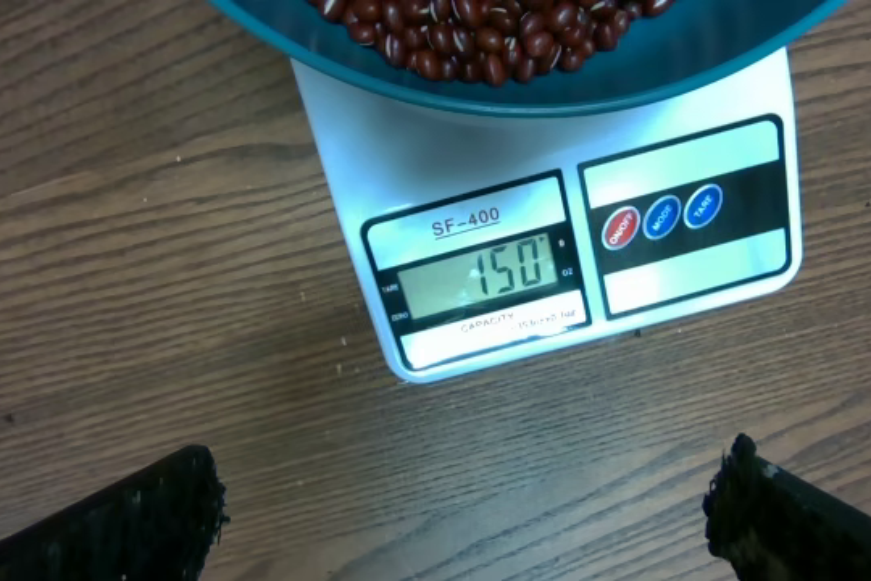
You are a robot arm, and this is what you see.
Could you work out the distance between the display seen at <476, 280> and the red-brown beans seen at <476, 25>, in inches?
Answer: Approximately 3.2 in
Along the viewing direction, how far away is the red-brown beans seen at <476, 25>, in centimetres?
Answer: Approximately 12.9 cm
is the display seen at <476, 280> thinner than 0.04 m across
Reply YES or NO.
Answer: YES
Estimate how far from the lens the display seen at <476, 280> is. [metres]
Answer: Approximately 0.180 m
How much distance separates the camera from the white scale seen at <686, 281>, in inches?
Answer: Approximately 7.3 in
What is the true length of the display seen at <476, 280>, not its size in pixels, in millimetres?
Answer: Approximately 52 mm
